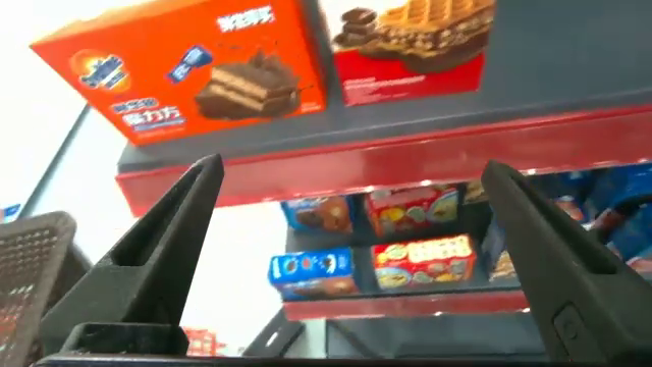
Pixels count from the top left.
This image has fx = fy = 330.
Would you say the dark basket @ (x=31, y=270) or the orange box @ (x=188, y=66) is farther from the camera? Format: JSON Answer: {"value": "dark basket"}
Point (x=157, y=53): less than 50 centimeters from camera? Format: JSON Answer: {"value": true}
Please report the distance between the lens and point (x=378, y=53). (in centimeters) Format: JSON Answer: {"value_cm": 20.5}
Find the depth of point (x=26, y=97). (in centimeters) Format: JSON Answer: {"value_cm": 145.5}
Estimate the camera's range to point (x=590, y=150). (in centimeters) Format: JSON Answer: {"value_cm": 21.2}
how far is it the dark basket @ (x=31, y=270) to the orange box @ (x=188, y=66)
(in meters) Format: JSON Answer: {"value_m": 0.271}
